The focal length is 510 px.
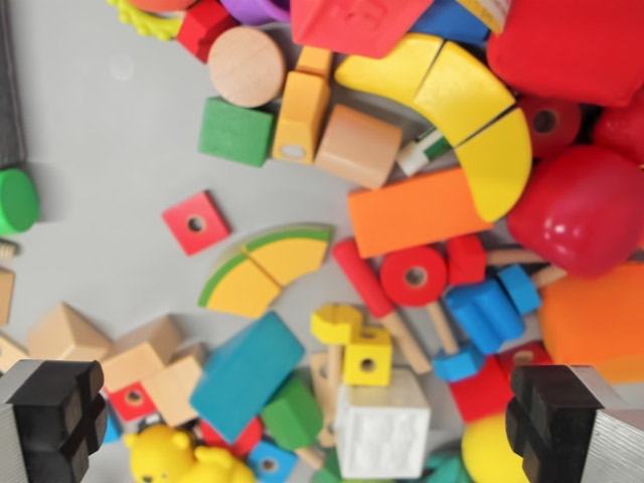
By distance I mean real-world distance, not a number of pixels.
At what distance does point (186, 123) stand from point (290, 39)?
84 mm

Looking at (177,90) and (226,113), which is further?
(177,90)

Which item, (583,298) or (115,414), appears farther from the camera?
(115,414)

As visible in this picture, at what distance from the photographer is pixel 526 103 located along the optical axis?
331mm

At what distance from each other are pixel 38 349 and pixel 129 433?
92 mm

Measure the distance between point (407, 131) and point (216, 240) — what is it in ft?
0.475

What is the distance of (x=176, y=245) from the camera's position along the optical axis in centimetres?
36.5

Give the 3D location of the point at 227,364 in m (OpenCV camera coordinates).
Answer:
(-0.075, 0.083, 0.347)

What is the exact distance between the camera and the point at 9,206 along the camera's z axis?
1.053 ft

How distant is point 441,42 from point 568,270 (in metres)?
0.150

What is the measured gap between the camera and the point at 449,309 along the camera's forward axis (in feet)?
1.251

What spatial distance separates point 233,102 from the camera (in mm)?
298

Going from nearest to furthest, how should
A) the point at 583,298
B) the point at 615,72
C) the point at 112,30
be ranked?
1. the point at 615,72
2. the point at 112,30
3. the point at 583,298

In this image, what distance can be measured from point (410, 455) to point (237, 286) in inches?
6.33

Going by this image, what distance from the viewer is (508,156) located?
300mm

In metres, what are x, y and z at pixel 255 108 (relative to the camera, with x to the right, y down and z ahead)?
(-0.055, -0.081, 0.332)

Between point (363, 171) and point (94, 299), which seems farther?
point (94, 299)

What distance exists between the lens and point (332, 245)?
0.368 meters

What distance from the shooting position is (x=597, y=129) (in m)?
0.328

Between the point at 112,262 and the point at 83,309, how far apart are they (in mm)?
43

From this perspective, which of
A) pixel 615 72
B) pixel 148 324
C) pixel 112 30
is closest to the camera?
pixel 615 72

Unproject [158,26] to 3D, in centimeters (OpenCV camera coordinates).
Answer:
(-10.9, -12.5, 31.4)

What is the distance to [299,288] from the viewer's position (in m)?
0.377
